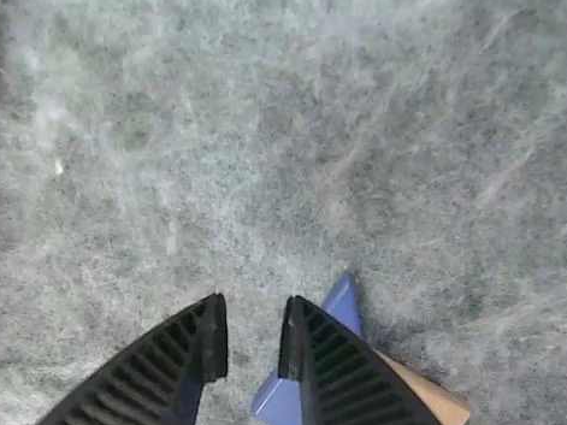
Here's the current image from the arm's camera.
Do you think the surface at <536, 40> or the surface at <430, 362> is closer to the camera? That's the surface at <536, 40>.
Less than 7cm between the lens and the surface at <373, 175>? no
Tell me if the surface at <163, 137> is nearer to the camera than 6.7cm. no
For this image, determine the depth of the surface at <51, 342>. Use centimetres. The camera is 15.8cm from the surface at <51, 342>.
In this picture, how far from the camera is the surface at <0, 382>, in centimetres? 16.1cm from the camera.
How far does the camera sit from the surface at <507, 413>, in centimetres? Depth: 16.2cm.
